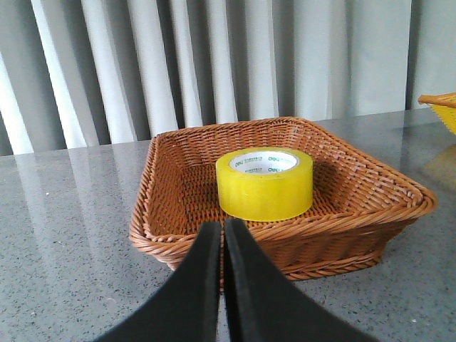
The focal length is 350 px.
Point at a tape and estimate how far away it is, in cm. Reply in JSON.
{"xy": [263, 182], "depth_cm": 35.4}
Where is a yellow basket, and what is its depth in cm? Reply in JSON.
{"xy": [442, 103], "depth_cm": 57.0}
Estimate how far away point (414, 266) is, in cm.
30.1
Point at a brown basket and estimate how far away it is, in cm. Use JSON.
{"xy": [365, 201], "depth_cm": 34.9}
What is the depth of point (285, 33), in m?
0.743
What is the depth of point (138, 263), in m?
0.336
